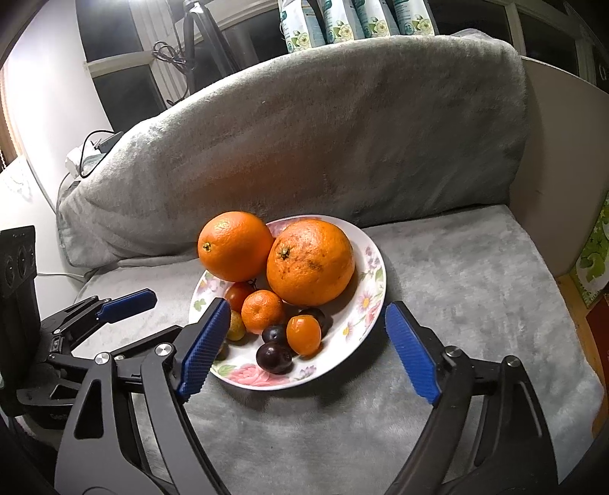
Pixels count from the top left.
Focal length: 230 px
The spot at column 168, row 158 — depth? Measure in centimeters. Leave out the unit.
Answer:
20.6
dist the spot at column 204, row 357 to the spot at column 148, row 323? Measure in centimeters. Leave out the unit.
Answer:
23.9
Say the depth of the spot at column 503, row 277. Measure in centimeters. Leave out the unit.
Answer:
15.0
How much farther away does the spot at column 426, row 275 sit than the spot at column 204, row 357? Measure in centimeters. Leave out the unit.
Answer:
10.7
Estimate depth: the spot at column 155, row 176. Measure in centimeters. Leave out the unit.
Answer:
21.7
